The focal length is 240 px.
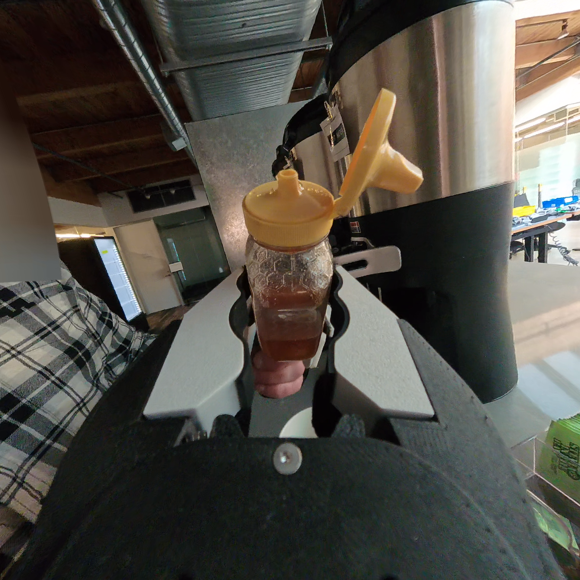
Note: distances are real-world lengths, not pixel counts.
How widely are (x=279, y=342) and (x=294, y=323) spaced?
1.9 centimetres

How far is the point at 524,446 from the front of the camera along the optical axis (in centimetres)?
29.3

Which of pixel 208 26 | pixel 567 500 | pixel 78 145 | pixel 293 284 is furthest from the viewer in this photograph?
pixel 78 145

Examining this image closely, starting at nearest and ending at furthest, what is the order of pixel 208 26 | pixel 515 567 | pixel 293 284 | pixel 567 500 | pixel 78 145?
pixel 515 567
pixel 293 284
pixel 567 500
pixel 208 26
pixel 78 145

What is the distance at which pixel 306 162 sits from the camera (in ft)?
1.803

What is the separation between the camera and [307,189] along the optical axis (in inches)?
4.02

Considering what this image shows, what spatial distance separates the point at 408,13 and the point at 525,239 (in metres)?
4.269

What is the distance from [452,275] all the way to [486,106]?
19.2 centimetres

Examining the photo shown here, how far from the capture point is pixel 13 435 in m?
0.175

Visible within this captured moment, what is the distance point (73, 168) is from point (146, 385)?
21.380ft

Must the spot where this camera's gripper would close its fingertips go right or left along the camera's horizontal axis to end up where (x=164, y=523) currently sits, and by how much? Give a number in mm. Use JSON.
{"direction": "left", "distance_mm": 22}

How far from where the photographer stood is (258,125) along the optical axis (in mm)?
1284

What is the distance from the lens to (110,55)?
2.439 meters

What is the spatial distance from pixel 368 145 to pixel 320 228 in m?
0.032

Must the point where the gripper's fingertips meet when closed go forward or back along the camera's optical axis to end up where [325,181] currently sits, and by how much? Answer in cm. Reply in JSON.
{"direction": "forward", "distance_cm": 38.2}

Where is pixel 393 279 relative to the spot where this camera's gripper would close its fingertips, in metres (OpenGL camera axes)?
(0.153, 0.001, -0.208)

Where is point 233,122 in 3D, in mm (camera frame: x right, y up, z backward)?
(-292, 866, -1260)

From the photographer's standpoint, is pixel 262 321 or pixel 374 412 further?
pixel 262 321

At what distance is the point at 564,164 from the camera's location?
473.7 cm

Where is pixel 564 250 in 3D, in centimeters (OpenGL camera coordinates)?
(379.5, 54.9, -336.5)

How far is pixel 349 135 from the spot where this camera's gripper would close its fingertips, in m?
0.289

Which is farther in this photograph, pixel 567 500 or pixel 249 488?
pixel 567 500

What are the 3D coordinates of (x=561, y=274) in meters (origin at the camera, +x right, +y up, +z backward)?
(0.798, 0.047, -0.715)

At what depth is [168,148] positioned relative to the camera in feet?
15.750

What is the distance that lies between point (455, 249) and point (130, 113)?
4.788 m

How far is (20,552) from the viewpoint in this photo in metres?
0.154
